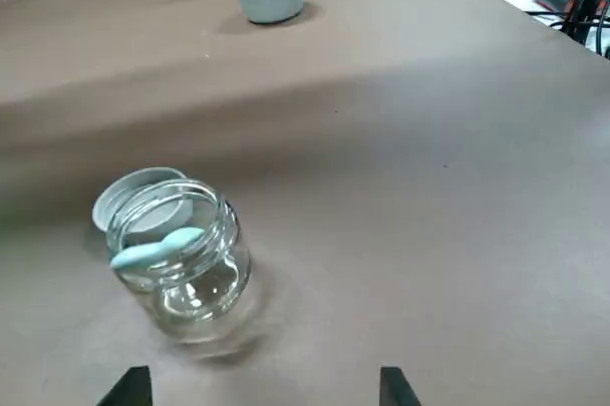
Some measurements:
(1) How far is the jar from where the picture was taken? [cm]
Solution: 26.2
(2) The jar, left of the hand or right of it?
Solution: left
